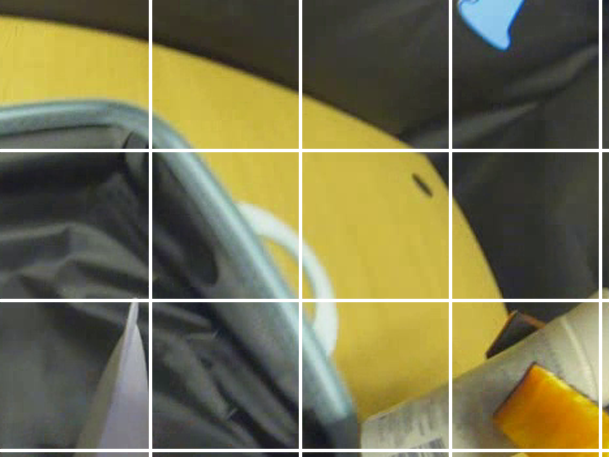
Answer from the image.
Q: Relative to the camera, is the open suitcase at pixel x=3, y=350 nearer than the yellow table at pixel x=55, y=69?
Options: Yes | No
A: Yes
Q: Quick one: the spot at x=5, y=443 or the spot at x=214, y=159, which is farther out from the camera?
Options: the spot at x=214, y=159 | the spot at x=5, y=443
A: the spot at x=214, y=159
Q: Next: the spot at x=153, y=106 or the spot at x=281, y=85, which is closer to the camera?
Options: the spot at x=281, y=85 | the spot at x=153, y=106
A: the spot at x=153, y=106
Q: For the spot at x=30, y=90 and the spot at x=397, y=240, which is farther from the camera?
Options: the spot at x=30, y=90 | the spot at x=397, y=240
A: the spot at x=397, y=240
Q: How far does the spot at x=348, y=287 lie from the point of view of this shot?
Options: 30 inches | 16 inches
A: 16 inches
